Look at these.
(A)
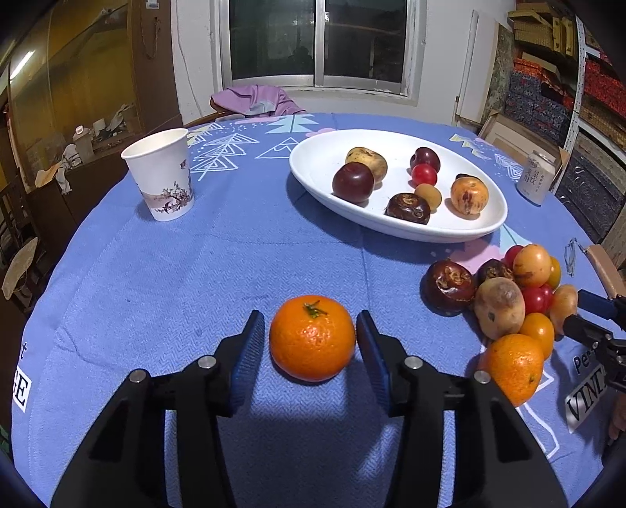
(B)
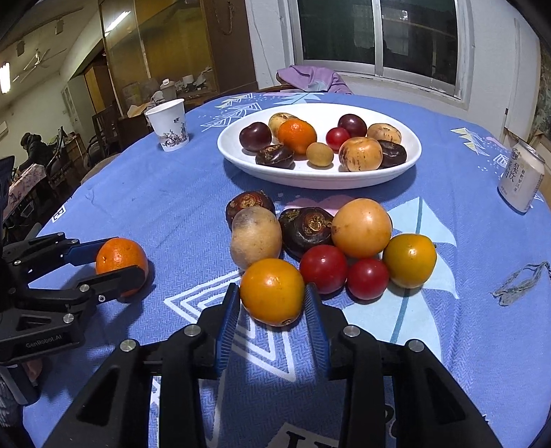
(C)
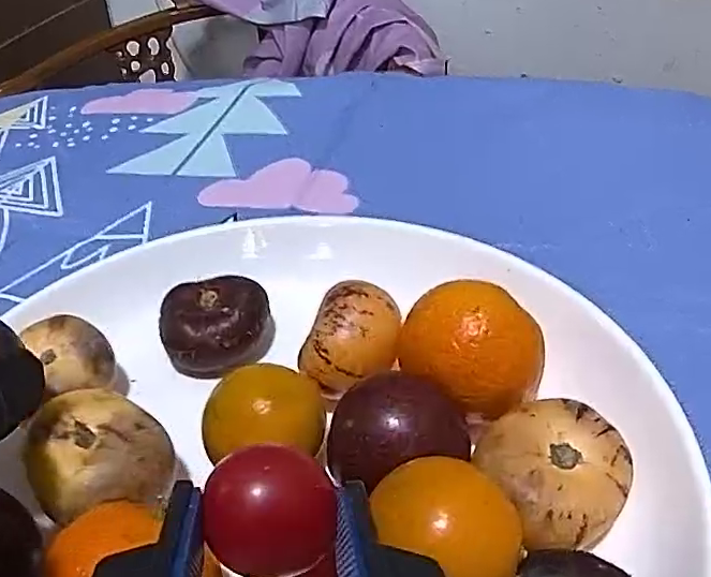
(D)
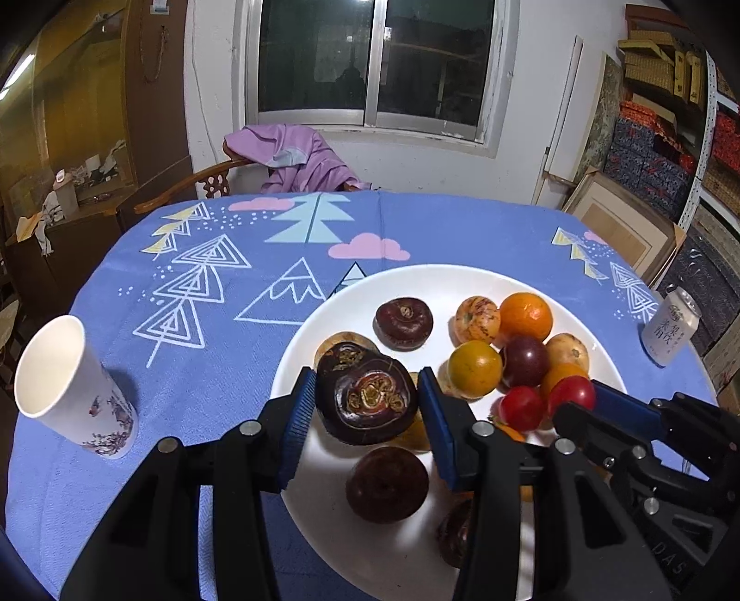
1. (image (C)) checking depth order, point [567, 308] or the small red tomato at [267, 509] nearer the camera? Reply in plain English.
Closer: the small red tomato at [267, 509]
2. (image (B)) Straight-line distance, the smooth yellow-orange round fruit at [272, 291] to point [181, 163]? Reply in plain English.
Approximately 26.8 cm.
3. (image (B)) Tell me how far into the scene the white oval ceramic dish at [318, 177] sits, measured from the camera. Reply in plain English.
17.1 cm.
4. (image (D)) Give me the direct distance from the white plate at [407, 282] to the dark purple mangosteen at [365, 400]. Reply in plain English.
Just about 14.0 cm.
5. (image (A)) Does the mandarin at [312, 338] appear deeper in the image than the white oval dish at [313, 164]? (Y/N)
N
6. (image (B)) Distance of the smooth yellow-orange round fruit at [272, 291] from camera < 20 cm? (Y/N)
Y
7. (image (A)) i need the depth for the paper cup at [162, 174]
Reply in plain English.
About 18.5 cm from the camera.
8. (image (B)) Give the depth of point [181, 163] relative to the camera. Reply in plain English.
Maybe 30.2 cm.
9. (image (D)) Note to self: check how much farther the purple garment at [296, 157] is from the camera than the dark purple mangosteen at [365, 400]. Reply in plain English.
by 68.5 cm
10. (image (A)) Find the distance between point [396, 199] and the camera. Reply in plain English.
The camera is 19.2 cm from point [396, 199].
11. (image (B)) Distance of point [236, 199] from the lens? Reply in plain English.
Its depth is about 18.8 cm.
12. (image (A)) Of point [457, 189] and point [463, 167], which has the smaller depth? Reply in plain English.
Point [457, 189] is nearer the lens.
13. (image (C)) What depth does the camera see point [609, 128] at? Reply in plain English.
Looks like 38.6 cm.
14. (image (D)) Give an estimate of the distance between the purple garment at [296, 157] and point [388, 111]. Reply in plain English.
58.2 cm or so.
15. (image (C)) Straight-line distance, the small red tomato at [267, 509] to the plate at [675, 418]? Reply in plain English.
Approximately 12.6 cm.
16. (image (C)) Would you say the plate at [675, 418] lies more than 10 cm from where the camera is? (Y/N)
Y
